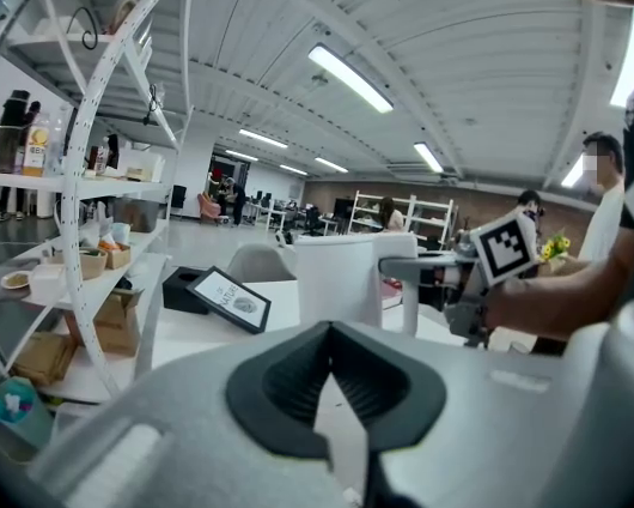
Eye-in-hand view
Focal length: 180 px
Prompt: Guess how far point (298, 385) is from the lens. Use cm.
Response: 7.6 centimeters

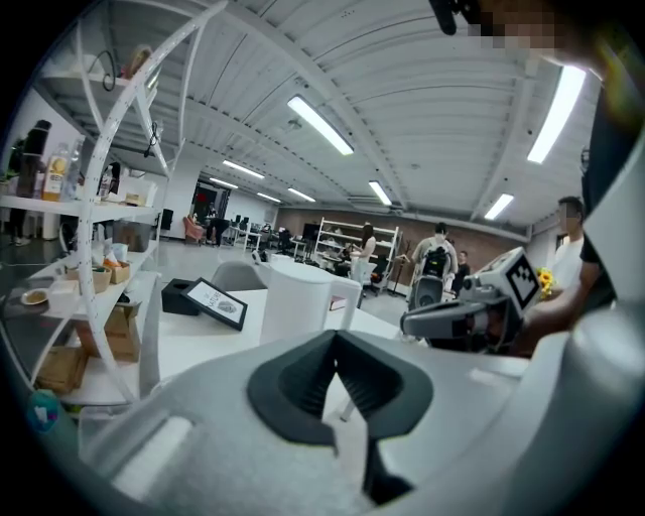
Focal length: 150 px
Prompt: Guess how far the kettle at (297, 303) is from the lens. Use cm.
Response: 26.2 centimeters

